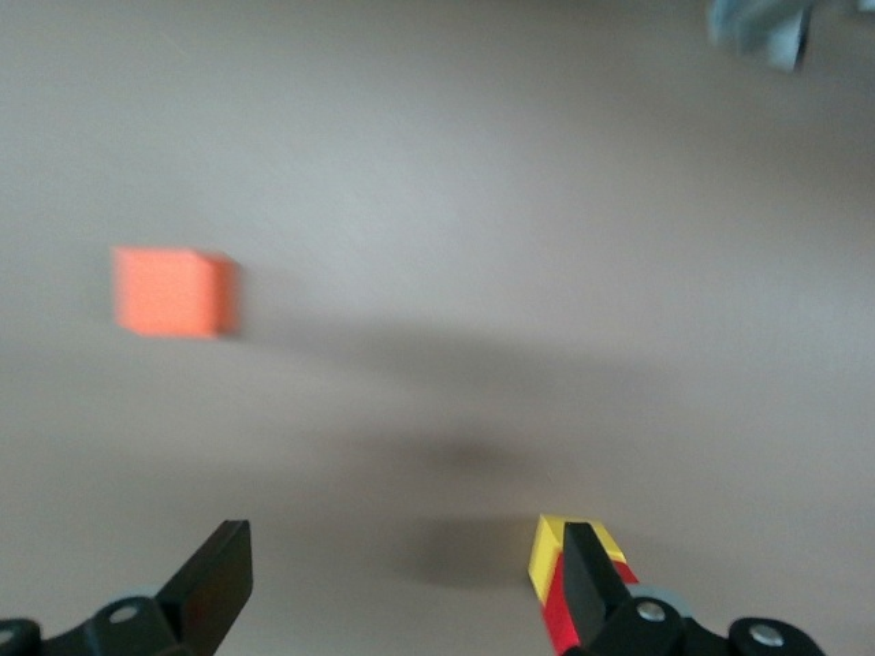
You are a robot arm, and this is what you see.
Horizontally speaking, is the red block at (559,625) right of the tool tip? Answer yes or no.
yes
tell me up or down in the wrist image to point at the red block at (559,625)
down
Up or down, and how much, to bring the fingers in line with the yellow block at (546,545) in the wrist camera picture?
down: 113mm
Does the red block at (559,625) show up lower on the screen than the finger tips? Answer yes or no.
yes
